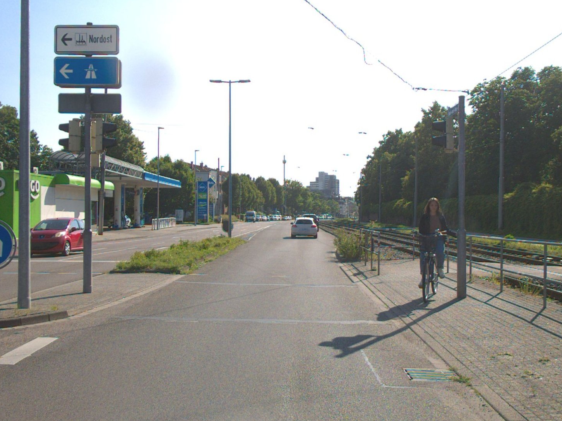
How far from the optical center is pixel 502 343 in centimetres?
740

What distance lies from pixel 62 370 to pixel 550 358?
16.1 feet

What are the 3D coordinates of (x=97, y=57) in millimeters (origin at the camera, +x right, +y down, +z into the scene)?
(-3366, -2675, 11398)

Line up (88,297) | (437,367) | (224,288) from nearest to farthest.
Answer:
(437,367), (88,297), (224,288)

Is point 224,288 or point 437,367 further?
point 224,288

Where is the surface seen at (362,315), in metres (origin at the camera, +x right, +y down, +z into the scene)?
(1.25, 1.54, 9.62)

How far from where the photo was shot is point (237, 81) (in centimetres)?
3524

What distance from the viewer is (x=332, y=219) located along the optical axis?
178 feet

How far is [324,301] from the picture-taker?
11.1m

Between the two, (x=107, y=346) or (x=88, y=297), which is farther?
(x=88, y=297)

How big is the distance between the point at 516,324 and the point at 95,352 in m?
5.44

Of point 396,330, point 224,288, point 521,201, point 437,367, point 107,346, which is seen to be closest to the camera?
point 437,367

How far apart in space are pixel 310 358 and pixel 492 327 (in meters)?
2.92

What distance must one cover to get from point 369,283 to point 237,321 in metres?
5.63

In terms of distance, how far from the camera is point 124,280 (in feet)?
44.3

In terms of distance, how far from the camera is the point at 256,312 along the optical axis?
991cm

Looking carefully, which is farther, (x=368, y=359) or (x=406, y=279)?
(x=406, y=279)

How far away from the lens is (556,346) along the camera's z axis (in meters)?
7.13

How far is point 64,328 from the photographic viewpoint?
8109 millimetres

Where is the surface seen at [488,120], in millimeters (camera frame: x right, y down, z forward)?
(20616, -8531, 62479)

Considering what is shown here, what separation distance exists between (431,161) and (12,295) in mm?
73208

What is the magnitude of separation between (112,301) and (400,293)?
5430mm

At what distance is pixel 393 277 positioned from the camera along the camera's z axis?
14.9 meters
